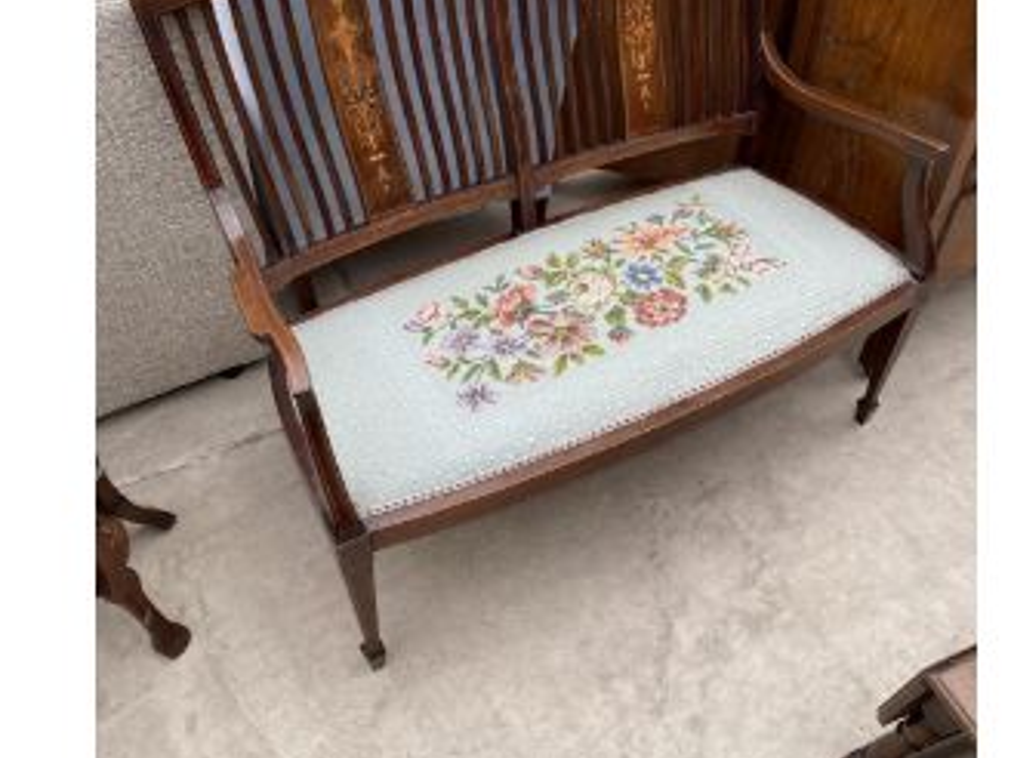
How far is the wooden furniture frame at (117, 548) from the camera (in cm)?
140.5
